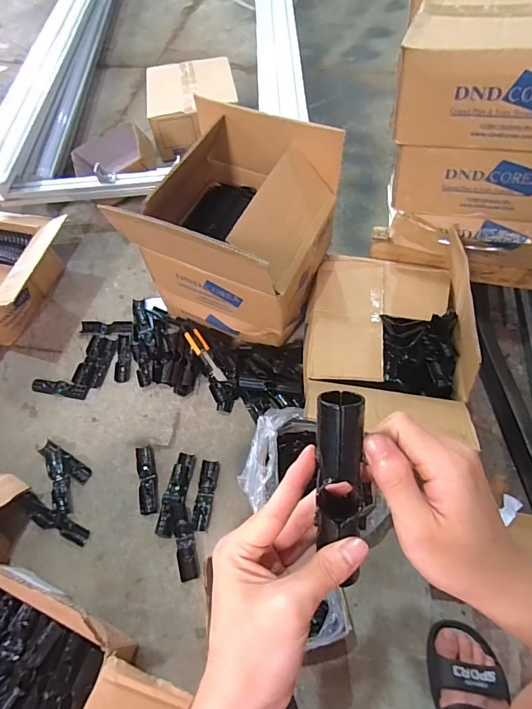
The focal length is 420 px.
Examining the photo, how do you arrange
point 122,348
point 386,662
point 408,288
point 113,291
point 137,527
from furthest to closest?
point 113,291
point 122,348
point 408,288
point 137,527
point 386,662

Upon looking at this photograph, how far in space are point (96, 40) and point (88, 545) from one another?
1.91m

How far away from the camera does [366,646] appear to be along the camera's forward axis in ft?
2.19

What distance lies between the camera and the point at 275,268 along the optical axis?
0.74m

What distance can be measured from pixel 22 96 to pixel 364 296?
3.991ft

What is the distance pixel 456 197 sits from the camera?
72.1cm

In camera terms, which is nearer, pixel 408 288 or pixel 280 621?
pixel 280 621

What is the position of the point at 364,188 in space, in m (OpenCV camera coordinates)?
(0.289, -0.484, 1.223)

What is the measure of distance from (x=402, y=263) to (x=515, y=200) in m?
0.27

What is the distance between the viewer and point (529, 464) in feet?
2.51

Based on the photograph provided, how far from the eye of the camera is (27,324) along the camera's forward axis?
1.05 m

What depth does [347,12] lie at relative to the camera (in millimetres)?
1735

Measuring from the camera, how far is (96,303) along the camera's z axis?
42.55 inches

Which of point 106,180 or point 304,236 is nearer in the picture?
point 304,236

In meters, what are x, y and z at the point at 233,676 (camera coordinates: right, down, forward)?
(-0.018, 0.182, 0.237)

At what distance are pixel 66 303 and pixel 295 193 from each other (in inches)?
26.74

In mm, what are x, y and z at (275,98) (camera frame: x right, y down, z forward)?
(25, -696, 1139)

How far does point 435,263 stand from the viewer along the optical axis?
90.3cm

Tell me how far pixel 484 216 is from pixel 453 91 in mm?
232

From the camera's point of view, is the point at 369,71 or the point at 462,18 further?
the point at 369,71

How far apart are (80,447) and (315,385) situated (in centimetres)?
51.2

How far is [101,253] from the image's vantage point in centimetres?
115.9

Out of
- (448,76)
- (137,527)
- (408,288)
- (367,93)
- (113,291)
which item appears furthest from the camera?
(367,93)
